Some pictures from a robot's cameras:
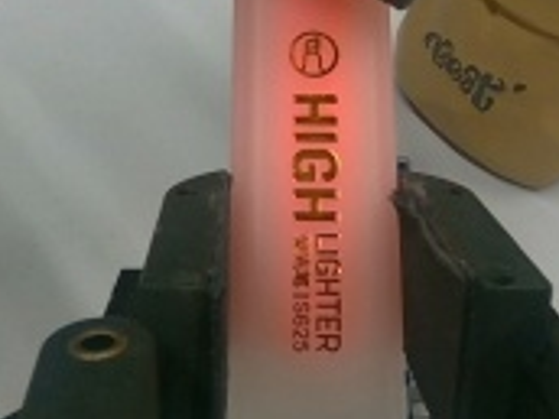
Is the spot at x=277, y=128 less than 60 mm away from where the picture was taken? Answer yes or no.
No.

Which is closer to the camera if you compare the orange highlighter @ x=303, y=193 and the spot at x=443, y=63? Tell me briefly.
The nearer one is the orange highlighter @ x=303, y=193.

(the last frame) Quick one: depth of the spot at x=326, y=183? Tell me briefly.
Approximately 89 mm.

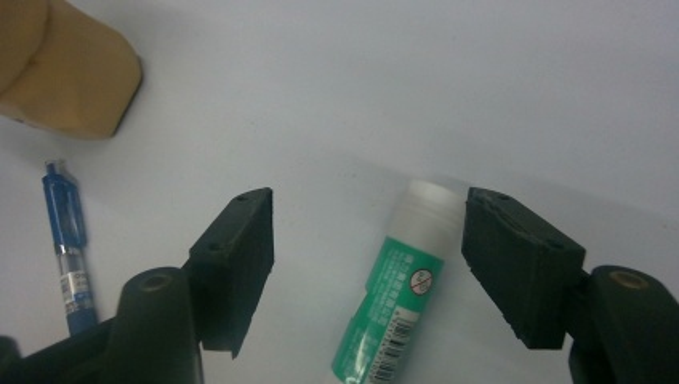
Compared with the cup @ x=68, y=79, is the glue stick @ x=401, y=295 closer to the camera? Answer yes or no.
Yes.

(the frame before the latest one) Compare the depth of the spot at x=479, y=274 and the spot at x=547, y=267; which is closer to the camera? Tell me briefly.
The spot at x=479, y=274, it seems.

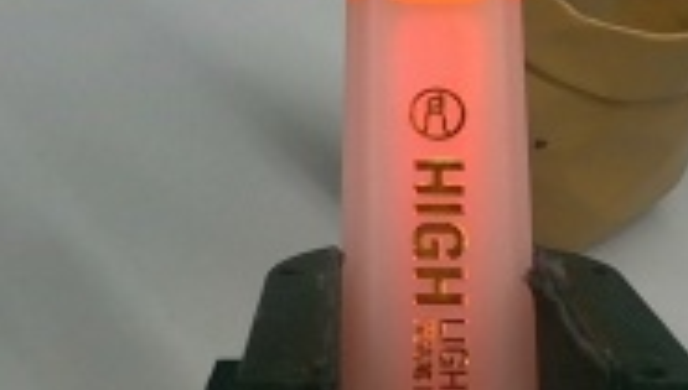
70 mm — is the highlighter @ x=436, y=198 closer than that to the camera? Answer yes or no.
No.

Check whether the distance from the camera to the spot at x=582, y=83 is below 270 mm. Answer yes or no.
Yes.

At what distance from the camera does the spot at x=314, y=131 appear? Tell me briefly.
Roughly 266 mm.

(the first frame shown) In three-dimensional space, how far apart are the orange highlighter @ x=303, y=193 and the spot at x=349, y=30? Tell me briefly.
Just about 22 mm.

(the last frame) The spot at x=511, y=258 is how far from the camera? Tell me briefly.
Maybe 85 mm.

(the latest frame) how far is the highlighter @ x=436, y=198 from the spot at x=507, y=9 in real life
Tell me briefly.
roughly 23 mm

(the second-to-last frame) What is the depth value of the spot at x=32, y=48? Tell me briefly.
154 mm, roughly.

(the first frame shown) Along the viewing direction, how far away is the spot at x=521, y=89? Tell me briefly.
Close to 201 mm.

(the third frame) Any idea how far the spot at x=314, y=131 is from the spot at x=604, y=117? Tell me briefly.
Straight line: 100 mm.

